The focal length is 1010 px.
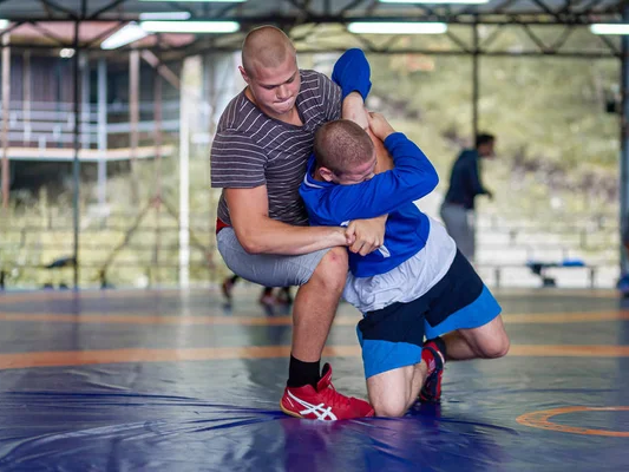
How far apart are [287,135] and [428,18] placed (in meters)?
8.53

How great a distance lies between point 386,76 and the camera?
16.5 meters

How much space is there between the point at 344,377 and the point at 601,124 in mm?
13864

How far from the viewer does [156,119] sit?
45.7 ft

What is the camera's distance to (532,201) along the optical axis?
16162 mm

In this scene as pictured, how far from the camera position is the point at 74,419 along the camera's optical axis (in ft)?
8.86

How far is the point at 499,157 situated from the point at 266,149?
14051mm

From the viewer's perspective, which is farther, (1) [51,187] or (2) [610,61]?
(2) [610,61]

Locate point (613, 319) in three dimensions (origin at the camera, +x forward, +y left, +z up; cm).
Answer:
(609, -181, -50)

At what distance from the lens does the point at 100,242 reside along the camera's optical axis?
1305cm

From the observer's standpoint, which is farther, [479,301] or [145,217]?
[145,217]

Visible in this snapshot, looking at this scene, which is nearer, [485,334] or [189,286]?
[485,334]

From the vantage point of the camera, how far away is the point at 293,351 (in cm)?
288

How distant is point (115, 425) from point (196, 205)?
12.3 metres

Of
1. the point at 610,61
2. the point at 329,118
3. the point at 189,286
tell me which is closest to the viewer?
the point at 329,118

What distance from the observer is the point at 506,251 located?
17.4m

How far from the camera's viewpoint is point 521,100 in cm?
1665

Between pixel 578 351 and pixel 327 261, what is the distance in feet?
6.60

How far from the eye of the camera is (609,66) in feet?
53.6

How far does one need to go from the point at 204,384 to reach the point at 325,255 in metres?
0.84

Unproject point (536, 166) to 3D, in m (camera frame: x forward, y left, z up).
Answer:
(16.48, -3.63, 1.13)

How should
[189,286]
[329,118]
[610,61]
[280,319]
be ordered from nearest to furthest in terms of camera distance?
[329,118], [280,319], [189,286], [610,61]

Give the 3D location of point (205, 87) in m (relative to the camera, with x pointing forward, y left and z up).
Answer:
(14.72, 1.59, 2.17)
